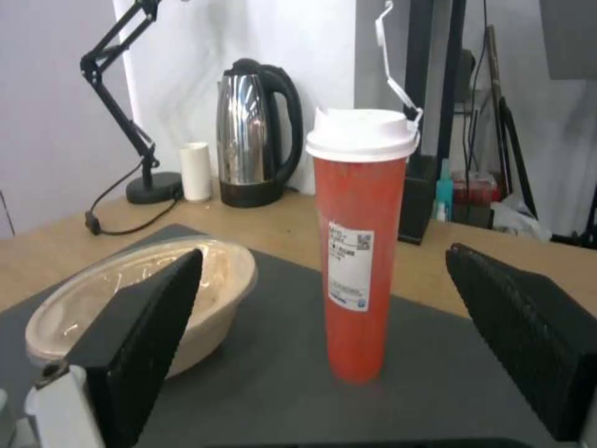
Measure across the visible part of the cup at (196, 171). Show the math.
Actual span ≈ 6.7 cm
Opposite edges: (181, 173), (210, 171)
Apparent span = sqrt((210 - 181)^2 + (173 - 171)^2) = 29 px
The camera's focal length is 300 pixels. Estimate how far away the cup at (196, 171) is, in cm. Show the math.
Depth = focal length * actual span / apparent span = 300 * 6.7 / 29 = 69.3 cm
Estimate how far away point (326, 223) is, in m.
0.258
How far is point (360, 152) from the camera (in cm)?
21.7
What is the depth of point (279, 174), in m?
0.696
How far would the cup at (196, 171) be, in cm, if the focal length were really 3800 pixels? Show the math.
Depth = focal length * actual span / apparent span = 3800 * 6.7 / 29 = 877.9 cm
